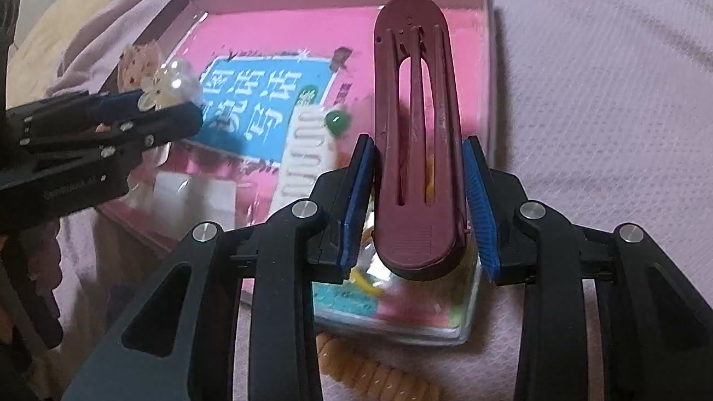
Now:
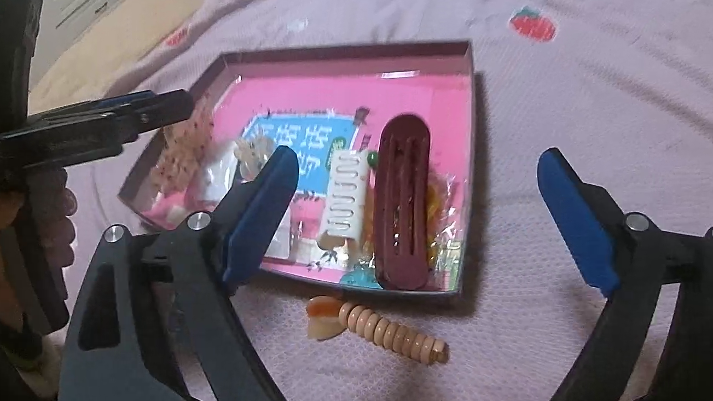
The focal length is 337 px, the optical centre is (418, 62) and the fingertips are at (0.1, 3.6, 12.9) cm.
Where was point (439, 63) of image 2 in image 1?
out of view
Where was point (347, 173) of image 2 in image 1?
[310, 138]
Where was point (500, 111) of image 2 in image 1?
[524, 60]
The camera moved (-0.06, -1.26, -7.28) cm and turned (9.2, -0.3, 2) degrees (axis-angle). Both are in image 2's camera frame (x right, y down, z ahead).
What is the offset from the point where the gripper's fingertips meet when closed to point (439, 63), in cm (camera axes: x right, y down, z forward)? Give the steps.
Same point in image 1: out of view, so can't triangulate
Depth by eye ≈ 32.7 cm
Right of the camera = (x - centre x) · depth / focal length = (439 - 418) · 32.7 / 337 = 2.0 cm
Down from the camera = (y - centre y) · depth / focal length = (63 - 62) · 32.7 / 337 = 0.1 cm
From the fingertips = (right, down, depth) - fingertips = (2.0, 0.1, 32.7) - (0.1, 3.6, 12.9) = (1.9, -3.5, 19.8) cm
Would closing now pinch that exact spot? no
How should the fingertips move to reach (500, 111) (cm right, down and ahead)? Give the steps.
Same point in image 1: (524, 60)
Lens distortion: small
Without the rotation = (524, 60) rotated by (-9.2, 0.3, -2) degrees = (528, 111)
Parallax in x = 528 - 500 = 28 px
Pixels from centre = 528 - 418 = 110 px
Depth = (focal length · move right - pixels from centre · move ahead) / parallax = (337 · (-0.06) - 110 · (-7.28)) / 28 = (-20.22 - (-800.8)) / 28 = 780.58 / 28 = 27.9 cm
Right of the camera ≈ 7.0 cm
Down from the camera ≈ 4.2 cm
From the fingertips = (right, down, depth) - fingertips = (7.0, 4.2, 27.9) - (0.1, 3.6, 12.9) = (6.9, 0.6, 15.0) cm
Would closing now pinch that exact spot? no
